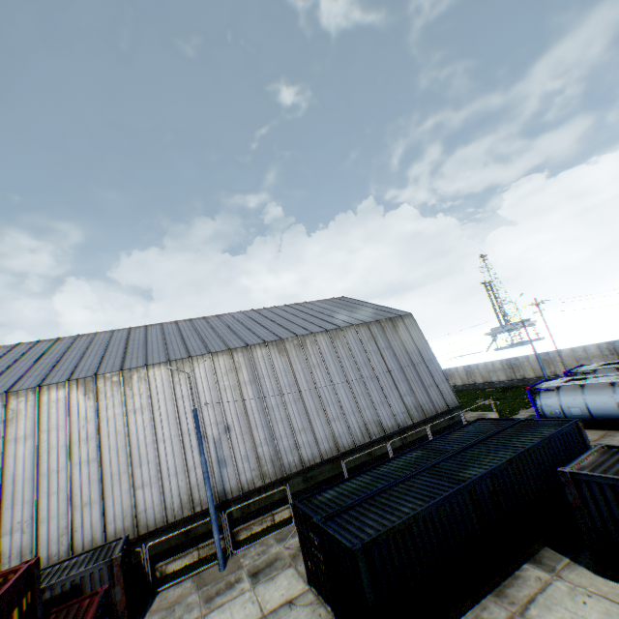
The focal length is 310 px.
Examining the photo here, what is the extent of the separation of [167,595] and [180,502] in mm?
4476

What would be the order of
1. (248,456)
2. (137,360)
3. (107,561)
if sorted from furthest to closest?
1. (137,360)
2. (248,456)
3. (107,561)

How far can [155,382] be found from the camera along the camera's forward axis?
20969mm

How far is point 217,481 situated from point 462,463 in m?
14.4

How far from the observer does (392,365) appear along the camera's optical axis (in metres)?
28.0

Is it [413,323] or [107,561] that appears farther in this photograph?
[413,323]

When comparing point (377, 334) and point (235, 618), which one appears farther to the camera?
point (377, 334)

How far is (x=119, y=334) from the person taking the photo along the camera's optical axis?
29578mm

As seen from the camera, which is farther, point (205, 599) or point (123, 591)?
point (205, 599)

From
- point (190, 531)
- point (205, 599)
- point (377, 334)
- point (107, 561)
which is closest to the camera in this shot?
point (107, 561)

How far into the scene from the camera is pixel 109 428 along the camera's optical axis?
18.8 m

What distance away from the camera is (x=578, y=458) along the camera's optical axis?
1018 cm

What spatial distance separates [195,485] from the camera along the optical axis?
18.8 meters

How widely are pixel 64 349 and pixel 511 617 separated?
31.5m

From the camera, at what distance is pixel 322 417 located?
23.5m

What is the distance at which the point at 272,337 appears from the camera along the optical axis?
2636 cm

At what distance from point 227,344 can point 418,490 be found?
57.9ft

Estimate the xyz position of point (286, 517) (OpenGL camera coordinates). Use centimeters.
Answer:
(-140, -1281, -1902)

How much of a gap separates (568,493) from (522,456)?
2.30 meters

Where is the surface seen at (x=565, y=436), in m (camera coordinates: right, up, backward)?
(10.94, -5.44, -13.23)

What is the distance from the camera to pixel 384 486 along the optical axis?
12.2 m

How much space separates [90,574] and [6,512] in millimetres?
7908

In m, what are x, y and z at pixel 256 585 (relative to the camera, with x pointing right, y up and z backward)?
(-2.24, -11.73, -13.15)
